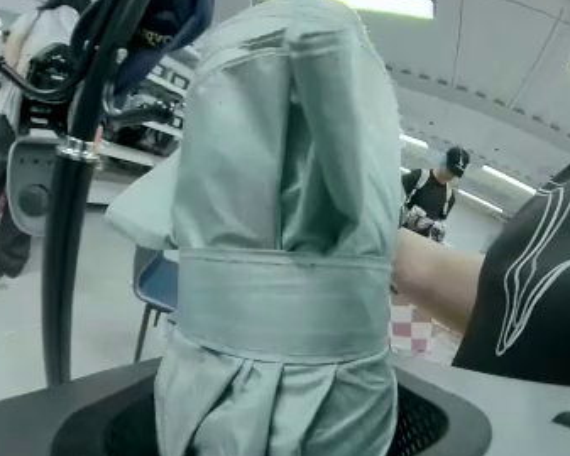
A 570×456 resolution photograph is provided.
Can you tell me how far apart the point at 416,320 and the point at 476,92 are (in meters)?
2.954

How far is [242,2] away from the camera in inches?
96.98

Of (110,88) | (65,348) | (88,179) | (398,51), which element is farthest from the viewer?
(398,51)

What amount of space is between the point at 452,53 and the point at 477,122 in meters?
1.386

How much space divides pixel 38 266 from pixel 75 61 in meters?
1.655

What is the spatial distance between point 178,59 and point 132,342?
9.260 ft

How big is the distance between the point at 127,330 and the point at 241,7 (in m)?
3.608

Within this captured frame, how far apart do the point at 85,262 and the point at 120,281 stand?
0.301 meters

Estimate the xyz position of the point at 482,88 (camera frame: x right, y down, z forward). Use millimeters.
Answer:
(2254, -1570, 2276)

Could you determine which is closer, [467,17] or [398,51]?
[467,17]

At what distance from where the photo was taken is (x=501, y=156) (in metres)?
3.445

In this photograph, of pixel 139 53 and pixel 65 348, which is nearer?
pixel 139 53

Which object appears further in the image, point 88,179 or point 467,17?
point 467,17

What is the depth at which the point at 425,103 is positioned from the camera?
3302 millimetres

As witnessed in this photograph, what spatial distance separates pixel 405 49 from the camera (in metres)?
2.397

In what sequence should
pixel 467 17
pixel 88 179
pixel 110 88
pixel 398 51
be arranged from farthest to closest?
pixel 398 51 > pixel 467 17 > pixel 88 179 > pixel 110 88

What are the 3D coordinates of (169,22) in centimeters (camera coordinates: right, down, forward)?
(-14.3, -26.0, 25.2)

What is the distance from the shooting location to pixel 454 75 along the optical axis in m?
2.353

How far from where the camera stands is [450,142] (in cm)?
414.5

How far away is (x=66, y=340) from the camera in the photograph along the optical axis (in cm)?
31.5

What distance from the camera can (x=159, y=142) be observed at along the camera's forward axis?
307.8cm

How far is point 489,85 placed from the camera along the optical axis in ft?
7.073

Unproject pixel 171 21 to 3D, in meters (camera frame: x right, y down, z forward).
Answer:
(-0.141, -0.263, 0.252)
